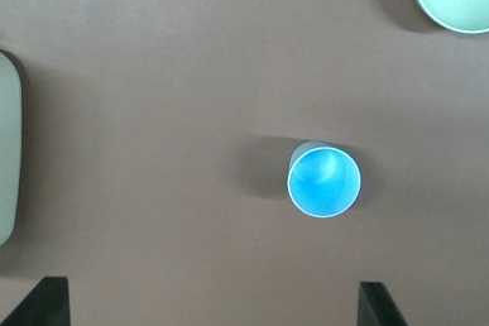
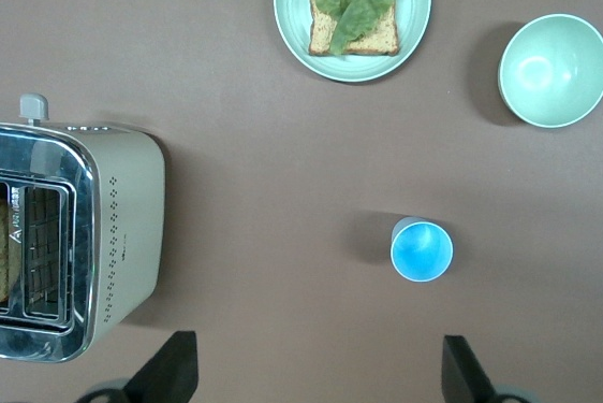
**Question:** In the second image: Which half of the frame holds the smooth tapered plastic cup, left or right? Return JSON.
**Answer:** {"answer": "right"}

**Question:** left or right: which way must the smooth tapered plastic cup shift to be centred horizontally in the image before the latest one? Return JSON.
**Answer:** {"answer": "left"}

